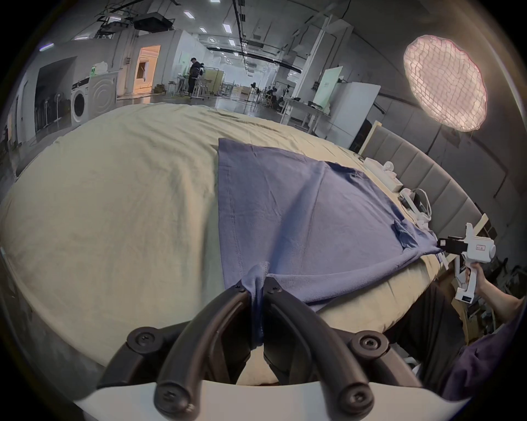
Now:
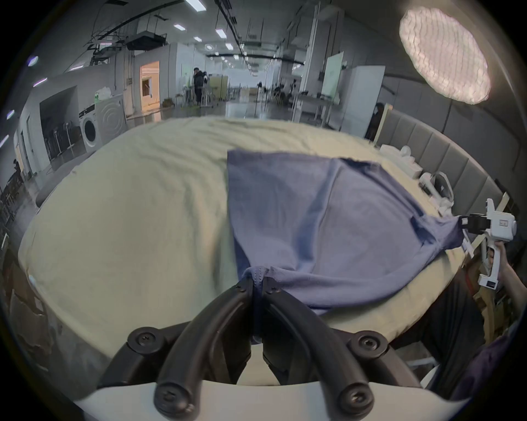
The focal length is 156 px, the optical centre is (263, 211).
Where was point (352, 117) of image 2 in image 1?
[339, 129]
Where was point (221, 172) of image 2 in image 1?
[210, 157]
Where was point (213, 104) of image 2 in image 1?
[204, 97]
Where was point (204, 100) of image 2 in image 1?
[196, 91]
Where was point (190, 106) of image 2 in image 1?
[181, 96]
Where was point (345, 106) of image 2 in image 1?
[334, 117]
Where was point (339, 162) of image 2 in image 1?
[326, 165]
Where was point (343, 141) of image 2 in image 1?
[329, 148]
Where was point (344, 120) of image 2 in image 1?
[331, 131]
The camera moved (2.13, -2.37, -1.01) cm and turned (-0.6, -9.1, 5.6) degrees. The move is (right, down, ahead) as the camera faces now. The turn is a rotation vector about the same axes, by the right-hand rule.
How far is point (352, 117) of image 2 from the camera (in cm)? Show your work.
In image 1: (339, 129)
Lens distortion: too large to triangulate
Estimated depth: about 256.0 cm
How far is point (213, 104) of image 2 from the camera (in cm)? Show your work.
In image 1: (204, 97)
Lens distortion: too large to triangulate
Estimated depth: about 449.8 cm
